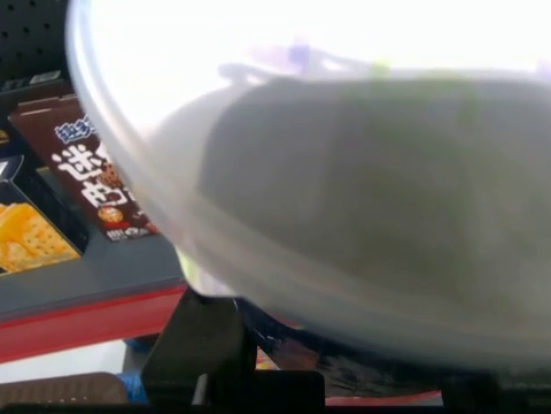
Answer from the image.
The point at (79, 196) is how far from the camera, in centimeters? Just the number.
33.8
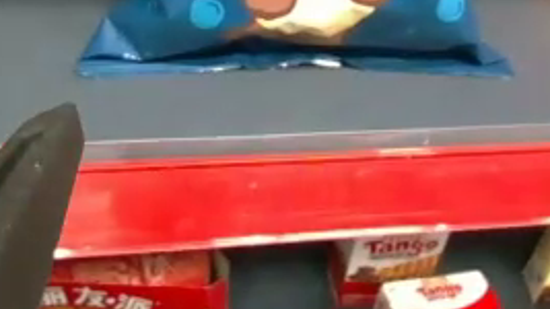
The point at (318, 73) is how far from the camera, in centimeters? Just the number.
32.3
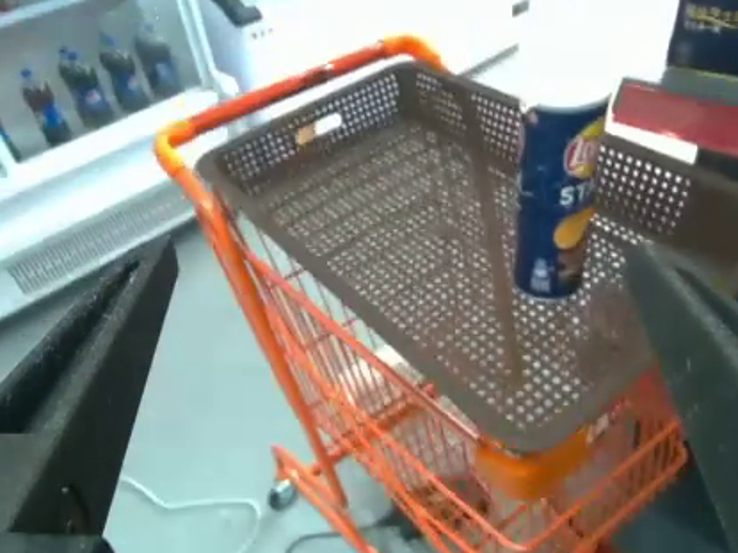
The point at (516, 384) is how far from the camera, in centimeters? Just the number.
50.1
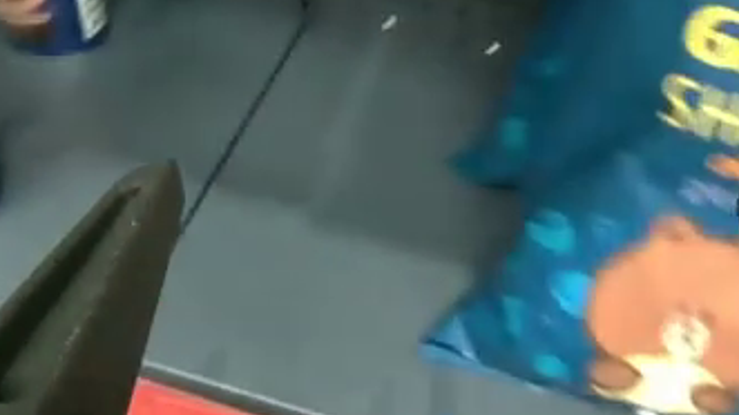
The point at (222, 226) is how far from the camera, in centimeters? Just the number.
41.0
